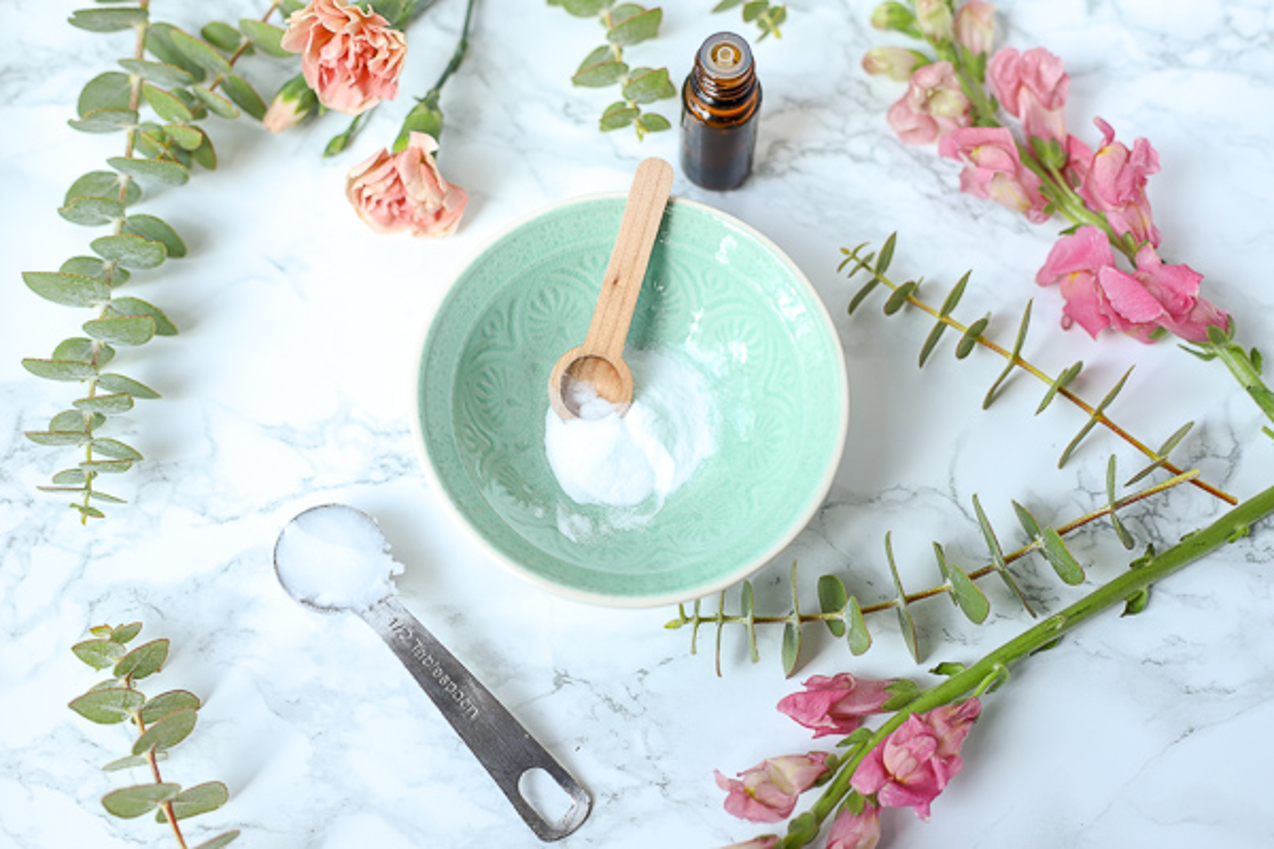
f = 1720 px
camera depth of the metal measuring spoon @ <432, 671> ... 20.5 inches
pixel <1154, 45> observed depth ... 22.4 inches
range to the essential oil bottle @ <720, 113> ... 20.3 inches
depth of the eucalyptus branch @ <954, 582> ... 20.3 inches
distance from camera to pixel <45, 676> ... 20.9 inches
the teal ceramic bowl camera distance ... 21.5 inches
est. distance the eucalyptus branch @ <954, 582> to the wooden spoon @ <616, 300> ... 5.2 inches
pixel <5, 431> depth (from camera) ... 21.5 inches
